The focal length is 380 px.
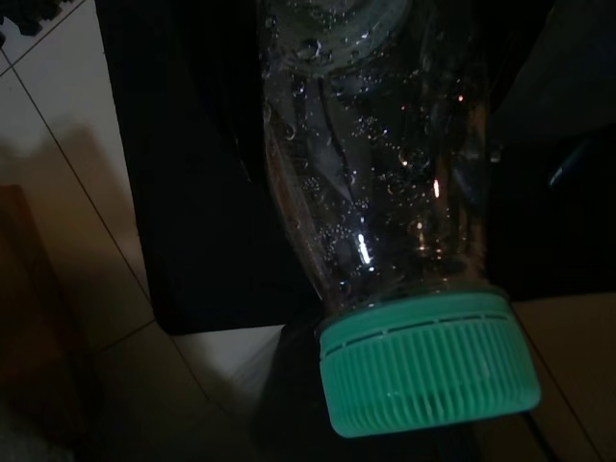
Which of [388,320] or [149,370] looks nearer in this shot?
[388,320]

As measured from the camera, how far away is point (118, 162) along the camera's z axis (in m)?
0.756

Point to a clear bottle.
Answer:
[385,192]

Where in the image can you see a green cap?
(433,361)

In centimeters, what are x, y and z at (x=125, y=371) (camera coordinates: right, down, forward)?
(-39.3, 28.7, 80.8)

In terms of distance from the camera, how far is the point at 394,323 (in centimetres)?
6.8

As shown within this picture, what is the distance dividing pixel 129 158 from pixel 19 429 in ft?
1.572

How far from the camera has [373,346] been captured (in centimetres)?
7.0

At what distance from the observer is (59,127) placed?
77.8 centimetres

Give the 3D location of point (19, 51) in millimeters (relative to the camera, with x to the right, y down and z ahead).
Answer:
(-594, -379, 775)

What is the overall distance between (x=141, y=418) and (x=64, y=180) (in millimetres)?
531

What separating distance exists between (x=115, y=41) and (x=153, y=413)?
758mm

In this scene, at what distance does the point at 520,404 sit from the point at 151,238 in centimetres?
76.7

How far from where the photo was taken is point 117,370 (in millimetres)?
812

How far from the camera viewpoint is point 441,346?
0.069 meters

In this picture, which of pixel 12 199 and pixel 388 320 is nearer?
pixel 388 320

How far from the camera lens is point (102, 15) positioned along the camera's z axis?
2.391ft

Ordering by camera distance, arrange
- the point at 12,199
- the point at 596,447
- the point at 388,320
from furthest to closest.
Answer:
the point at 12,199, the point at 596,447, the point at 388,320

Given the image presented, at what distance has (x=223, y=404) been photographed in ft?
2.502
